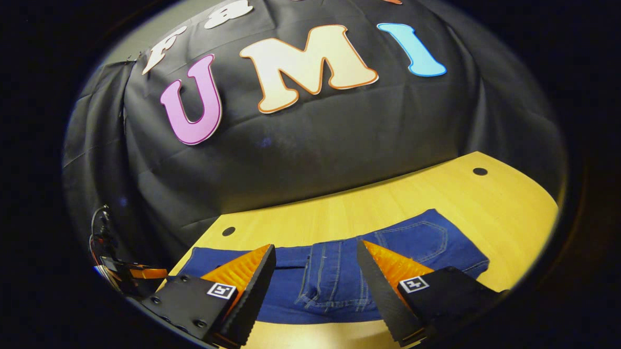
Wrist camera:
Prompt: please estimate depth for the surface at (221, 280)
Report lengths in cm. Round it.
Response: ~8 cm.

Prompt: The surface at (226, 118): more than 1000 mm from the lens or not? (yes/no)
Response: No.

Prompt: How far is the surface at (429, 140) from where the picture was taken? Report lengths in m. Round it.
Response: ~0.44 m.

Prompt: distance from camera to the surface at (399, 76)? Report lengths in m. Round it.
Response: ~0.37 m.

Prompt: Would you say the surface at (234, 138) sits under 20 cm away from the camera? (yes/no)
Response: No.

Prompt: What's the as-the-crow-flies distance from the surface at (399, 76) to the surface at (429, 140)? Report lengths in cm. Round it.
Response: ~25 cm.

